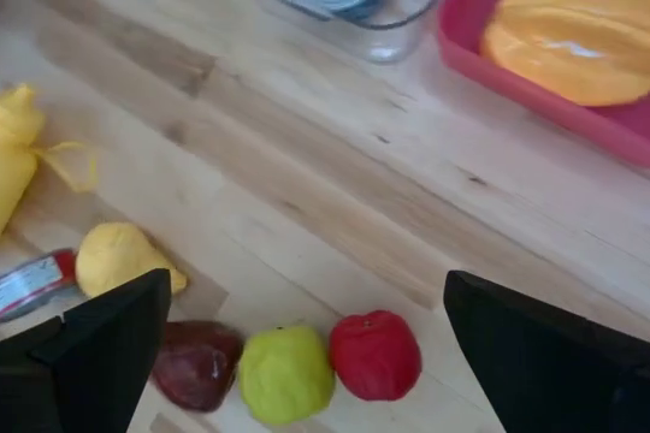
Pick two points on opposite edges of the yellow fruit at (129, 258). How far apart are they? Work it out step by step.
Actual size ≈ 7.3 cm
Edges: (76, 260), (166, 257)
Size in pixels = √((166 - 76)² + (260 - 257)²) = 90 px
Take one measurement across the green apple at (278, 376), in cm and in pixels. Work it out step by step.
Actual size ≈ 6.8 cm
Edges: (240, 387), (329, 362)
Size in pixels = √((329 - 240)² + (387 - 362)²) = 92 px
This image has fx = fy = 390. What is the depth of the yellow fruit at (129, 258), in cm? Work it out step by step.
Depth = focal length · actual size / size in pixels = 390 · 7.3 / 90 = 31.6 cm
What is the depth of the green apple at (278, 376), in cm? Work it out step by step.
Depth = focal length · actual size / size in pixels = 390 · 6.8 / 92 = 28.8 cm
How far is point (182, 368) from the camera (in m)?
0.30
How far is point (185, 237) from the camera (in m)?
0.36
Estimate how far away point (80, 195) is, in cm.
39.0
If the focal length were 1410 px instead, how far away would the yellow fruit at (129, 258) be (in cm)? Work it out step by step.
Depth = focal length · actual size / size in pixels = 1410 · 7.3 / 90 = 114.4 cm
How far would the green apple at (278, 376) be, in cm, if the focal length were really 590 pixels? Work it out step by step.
Depth = focal length · actual size / size in pixels = 590 · 6.8 / 92 = 43.6 cm
